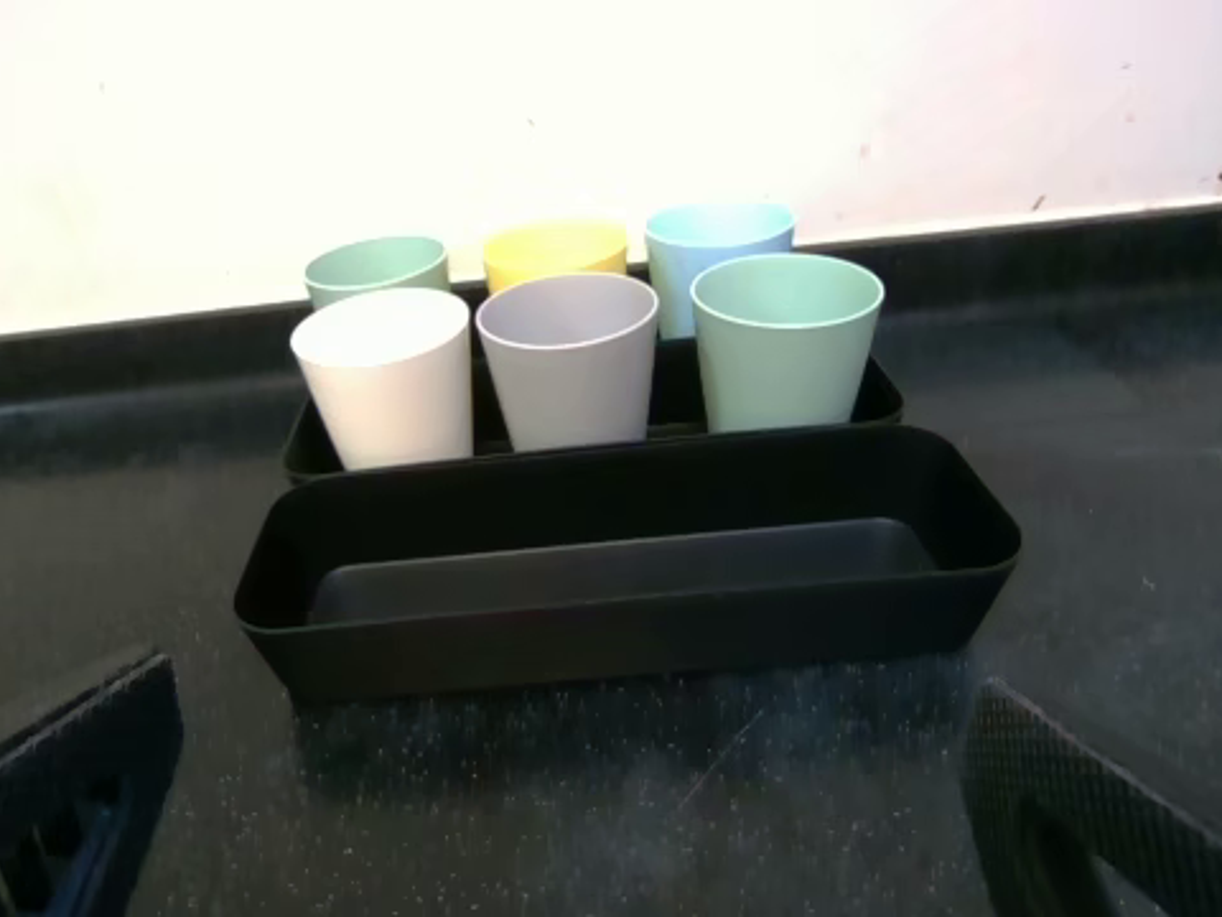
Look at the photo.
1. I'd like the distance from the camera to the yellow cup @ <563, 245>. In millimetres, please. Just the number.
418
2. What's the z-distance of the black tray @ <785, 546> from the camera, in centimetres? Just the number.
32.7
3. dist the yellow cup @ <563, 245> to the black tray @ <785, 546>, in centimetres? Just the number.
18.9
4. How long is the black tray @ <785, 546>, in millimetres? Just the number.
259
